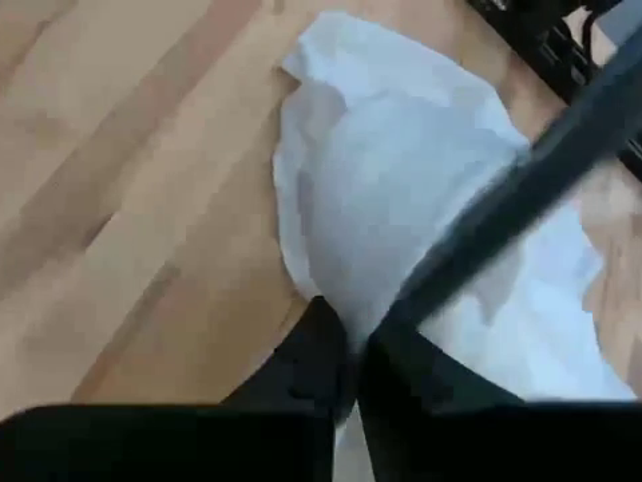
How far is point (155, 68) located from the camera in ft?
1.040

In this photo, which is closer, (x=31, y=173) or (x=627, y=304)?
(x=31, y=173)

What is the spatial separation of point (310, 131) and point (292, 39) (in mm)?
98

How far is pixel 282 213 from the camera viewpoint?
13.28 inches

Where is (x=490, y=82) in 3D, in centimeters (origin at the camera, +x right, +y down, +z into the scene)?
(18.7, -17.5, 48.4)

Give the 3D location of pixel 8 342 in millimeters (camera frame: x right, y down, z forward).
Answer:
(-176, 57, 236)

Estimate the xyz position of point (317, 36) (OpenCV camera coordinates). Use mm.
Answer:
(-3, -179, 380)

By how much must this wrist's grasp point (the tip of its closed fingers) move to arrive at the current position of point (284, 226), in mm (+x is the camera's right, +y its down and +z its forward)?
(-35, -31, 225)

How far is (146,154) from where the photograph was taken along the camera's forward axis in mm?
299

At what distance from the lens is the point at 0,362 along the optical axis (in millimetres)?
232

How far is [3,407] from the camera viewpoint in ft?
0.747

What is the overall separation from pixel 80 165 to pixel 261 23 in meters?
0.198

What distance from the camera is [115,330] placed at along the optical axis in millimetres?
265

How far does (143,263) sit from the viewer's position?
0.282 meters

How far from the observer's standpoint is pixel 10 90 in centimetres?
26.4

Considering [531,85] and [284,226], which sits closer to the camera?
[284,226]

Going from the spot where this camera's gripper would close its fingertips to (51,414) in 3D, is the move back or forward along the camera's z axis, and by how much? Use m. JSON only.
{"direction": "back", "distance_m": 0.076}

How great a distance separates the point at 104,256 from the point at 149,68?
0.470 feet

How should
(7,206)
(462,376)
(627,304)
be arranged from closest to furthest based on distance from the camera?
1. (462,376)
2. (7,206)
3. (627,304)

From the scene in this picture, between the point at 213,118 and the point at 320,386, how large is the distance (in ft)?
0.997

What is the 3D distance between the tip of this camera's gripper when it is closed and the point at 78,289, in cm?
21.6

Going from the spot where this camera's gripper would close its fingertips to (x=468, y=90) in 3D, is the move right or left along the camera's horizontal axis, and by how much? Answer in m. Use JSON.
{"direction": "right", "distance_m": 0.135}

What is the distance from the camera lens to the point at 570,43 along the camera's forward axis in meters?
0.497

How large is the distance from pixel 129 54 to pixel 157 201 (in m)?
0.112

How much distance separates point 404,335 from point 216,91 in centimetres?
30.6

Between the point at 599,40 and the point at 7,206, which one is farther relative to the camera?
the point at 599,40

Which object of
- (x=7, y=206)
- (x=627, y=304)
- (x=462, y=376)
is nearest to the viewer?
(x=462, y=376)
